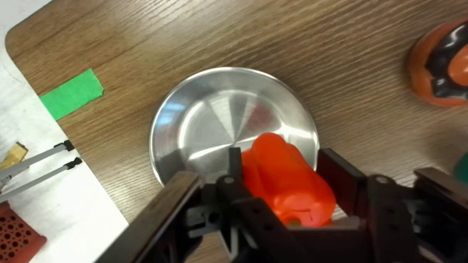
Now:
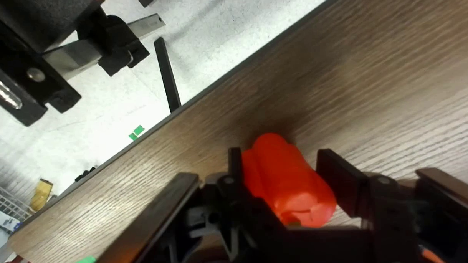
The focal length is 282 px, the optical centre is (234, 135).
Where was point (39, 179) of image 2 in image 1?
[15, 142]
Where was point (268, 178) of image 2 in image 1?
moved
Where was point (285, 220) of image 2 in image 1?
moved
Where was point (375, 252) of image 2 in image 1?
on the gripper
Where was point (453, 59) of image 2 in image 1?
out of view
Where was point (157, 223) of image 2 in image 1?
on the gripper
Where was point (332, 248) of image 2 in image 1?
on the gripper
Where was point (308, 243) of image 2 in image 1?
on the gripper
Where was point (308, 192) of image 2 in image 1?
moved
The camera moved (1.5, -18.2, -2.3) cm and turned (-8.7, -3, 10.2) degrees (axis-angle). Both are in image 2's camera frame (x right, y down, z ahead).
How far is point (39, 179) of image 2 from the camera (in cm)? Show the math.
In image 1: (15, 142)
Lens distortion: small
With the camera's turn undone = (15, 142) rotated by (8.7, 3, -10.2) degrees = (39, 136)
Parallax in y = 136 - 179 = -43 px
Pixels from centre = 136 - 135 = 1 px
Depth = (focal length * move down - pixels from centre * move ahead) / parallax = (282 * (-18.2) - 1 * (-2.3)) / (-43) = (-5132.4 - (-2.3)) / (-43) = -5130.1 / (-43) = 119.3 cm
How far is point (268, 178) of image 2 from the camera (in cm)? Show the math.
In image 1: it moved, so can't triangulate
Depth by eye ~ 14.1 cm
